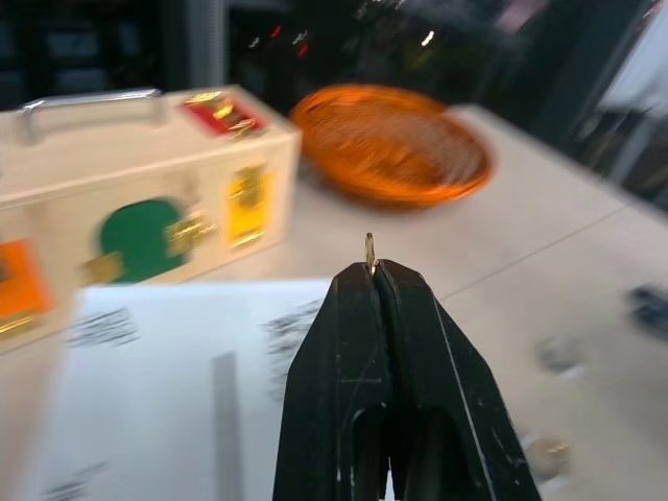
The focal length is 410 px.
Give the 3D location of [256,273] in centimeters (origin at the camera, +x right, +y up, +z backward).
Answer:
(-7.8, -2.3, -41.4)

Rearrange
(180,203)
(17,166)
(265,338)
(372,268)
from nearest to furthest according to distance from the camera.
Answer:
(372,268)
(265,338)
(17,166)
(180,203)

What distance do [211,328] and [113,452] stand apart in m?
0.058

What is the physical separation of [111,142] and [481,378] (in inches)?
12.41

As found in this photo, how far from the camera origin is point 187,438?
144 millimetres

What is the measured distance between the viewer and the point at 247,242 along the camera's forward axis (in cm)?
41.2

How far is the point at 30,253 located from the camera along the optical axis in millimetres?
267

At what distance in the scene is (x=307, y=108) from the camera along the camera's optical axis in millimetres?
556

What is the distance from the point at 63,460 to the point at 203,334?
63mm

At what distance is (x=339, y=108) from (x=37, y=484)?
550 mm

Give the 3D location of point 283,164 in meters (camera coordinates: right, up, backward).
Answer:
(-0.047, 0.081, -0.382)

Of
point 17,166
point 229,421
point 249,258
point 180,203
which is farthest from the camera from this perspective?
point 249,258

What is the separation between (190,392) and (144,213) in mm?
193

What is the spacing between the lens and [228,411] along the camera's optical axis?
153mm

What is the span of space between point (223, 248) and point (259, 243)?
42 millimetres

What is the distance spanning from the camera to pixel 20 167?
10.14 inches

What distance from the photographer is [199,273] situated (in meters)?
0.390

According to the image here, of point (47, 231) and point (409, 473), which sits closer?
point (409, 473)

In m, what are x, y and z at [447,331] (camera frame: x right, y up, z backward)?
(0.019, -0.014, -0.069)

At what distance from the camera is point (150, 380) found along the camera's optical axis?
15.7 centimetres

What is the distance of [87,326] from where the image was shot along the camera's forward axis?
0.170 metres

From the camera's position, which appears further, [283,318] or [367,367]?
[283,318]
